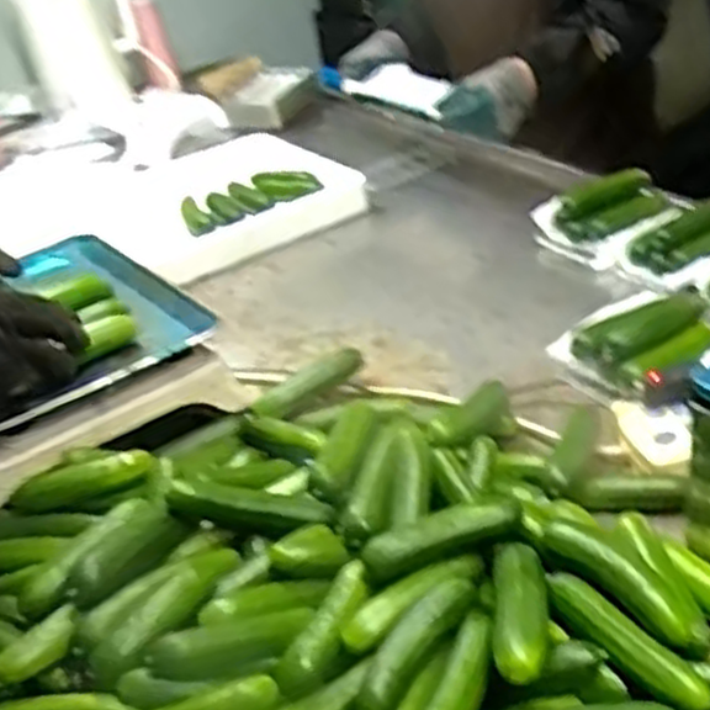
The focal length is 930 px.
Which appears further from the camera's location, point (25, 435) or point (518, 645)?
point (25, 435)

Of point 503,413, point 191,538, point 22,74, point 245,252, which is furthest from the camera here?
point 22,74

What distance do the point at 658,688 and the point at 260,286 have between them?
2.646 ft

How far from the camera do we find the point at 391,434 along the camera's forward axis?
736 mm

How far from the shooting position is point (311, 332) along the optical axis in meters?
1.049

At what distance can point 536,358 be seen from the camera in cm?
97.5

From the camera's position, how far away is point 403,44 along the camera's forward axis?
1462mm

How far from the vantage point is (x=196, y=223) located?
1287 mm

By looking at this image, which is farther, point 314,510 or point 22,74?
point 22,74

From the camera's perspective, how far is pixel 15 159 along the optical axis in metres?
1.606

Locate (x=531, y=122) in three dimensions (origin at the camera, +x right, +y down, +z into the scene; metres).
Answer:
(0.257, -0.330, 1.358)

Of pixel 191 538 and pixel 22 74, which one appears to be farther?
pixel 22 74

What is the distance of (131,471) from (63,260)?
14.62 inches

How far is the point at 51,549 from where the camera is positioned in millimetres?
735

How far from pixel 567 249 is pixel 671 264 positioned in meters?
0.156

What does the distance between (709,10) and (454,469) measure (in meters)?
1.630

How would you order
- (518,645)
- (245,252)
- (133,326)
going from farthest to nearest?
(245,252) → (133,326) → (518,645)

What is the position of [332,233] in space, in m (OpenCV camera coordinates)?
(-0.024, -0.158, 1.293)

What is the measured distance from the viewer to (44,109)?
1648 mm

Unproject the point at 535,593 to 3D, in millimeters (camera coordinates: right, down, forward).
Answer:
(115, 153, 575)

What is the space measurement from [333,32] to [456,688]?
68.34 inches

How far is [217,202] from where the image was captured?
1366mm

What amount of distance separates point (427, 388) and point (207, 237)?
46.0 centimetres
